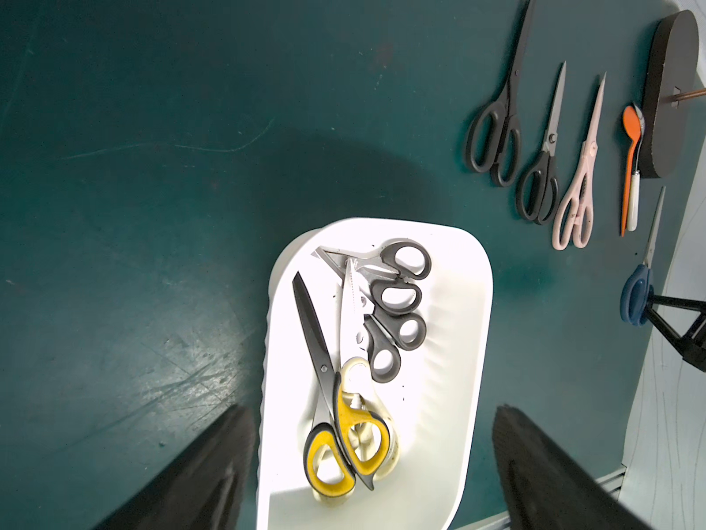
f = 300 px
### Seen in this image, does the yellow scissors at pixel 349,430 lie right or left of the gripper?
left

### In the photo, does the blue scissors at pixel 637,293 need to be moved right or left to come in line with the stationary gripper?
left

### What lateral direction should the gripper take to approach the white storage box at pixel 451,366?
right

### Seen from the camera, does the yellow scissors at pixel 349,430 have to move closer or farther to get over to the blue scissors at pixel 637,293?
farther

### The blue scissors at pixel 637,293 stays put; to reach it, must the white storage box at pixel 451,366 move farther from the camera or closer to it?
farther

